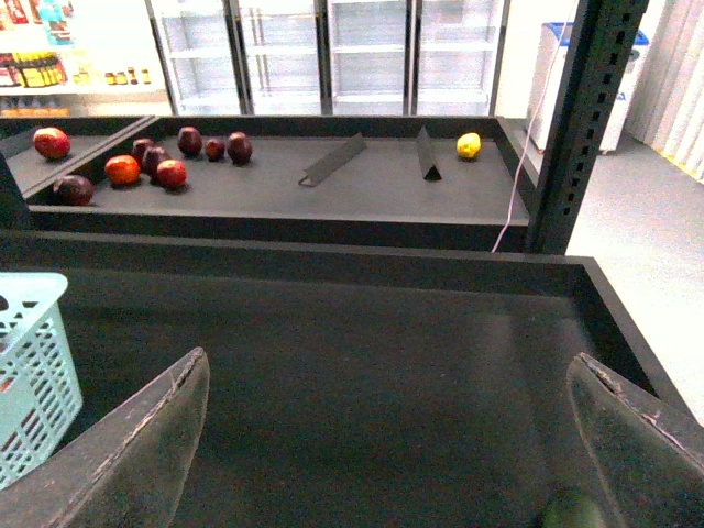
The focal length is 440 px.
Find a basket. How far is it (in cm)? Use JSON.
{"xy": [40, 393], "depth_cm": 46.9}
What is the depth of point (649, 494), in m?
0.077
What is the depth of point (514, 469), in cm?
49.9
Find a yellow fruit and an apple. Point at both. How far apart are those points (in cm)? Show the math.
Yellow fruit: pixel (468, 143), depth: about 130.4 cm
Apple: pixel (52, 143), depth: about 135.0 cm
Difference in the image plane: about 127.9 cm
Depth difference = 135.0 - 130.4 = 4.6 cm
Total distance = sqrt(difference in the image plane^2 + depth difference^2) = sqrt(127.9^2 + 4.6^2) = 128.0 cm
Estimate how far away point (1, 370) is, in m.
0.408
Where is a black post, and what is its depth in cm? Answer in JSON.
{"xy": [605, 30], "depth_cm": 56.7}
